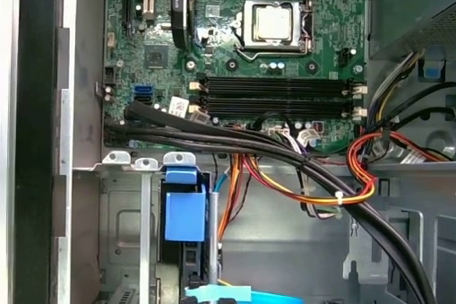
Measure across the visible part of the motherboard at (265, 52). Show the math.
True span: about 24.5 cm
Endpoints: (105, 52), (364, 52)
Span in the image = 364 - 105 = 259 px
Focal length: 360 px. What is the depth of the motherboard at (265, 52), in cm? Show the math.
Depth = focal length * true span / span in the image = 360 * 24.5 / 259 = 34.1 cm
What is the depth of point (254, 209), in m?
0.349
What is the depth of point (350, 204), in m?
0.252
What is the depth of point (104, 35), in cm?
34.0
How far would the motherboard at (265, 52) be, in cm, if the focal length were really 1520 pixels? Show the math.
Depth = focal length * true span / span in the image = 1520 * 24.5 / 259 = 143.8 cm
